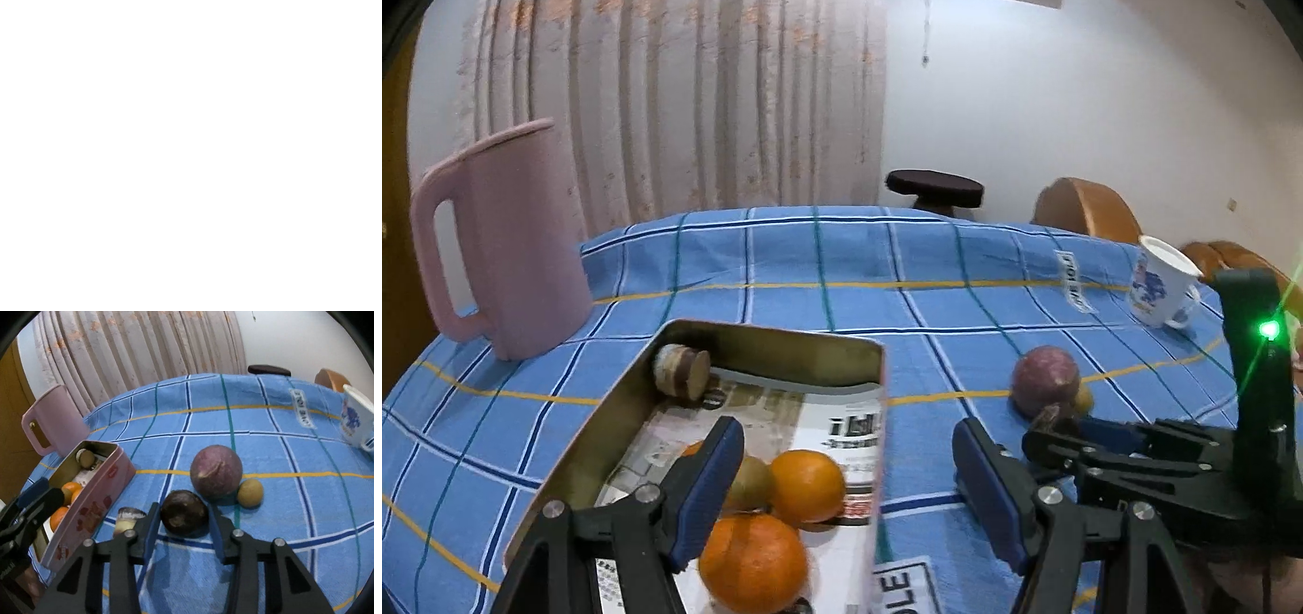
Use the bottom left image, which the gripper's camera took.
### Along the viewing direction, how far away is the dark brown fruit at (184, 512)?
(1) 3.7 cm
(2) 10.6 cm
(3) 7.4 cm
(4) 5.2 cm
2

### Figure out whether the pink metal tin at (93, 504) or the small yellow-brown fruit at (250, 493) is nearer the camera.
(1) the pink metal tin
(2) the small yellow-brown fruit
2

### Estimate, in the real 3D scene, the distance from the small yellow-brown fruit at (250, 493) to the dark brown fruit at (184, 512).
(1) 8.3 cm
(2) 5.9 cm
2

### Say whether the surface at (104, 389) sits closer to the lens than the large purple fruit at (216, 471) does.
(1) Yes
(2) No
2

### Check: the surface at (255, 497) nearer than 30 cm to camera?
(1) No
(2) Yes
2

